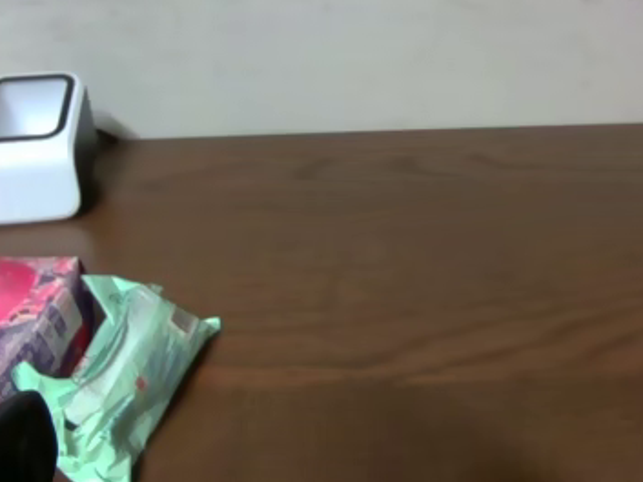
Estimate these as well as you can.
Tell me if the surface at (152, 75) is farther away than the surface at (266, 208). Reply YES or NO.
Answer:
YES
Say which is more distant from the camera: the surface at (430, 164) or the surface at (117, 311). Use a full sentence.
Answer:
Between the surface at (430, 164) and the surface at (117, 311), the object deeper in the scene is the surface at (430, 164).
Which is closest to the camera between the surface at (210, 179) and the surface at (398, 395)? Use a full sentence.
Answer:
For the surface at (210, 179) versus the surface at (398, 395), closer to the camera is the surface at (398, 395).
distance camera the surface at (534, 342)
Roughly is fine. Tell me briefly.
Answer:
The surface at (534, 342) is at a depth of 339 mm.
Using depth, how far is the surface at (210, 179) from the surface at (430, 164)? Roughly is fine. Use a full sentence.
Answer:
A string stretched from the surface at (210, 179) to the surface at (430, 164) would measure 199 mm.
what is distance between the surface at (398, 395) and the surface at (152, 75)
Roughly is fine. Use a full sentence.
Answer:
The Euclidean distance from the surface at (398, 395) to the surface at (152, 75) measures 413 mm.
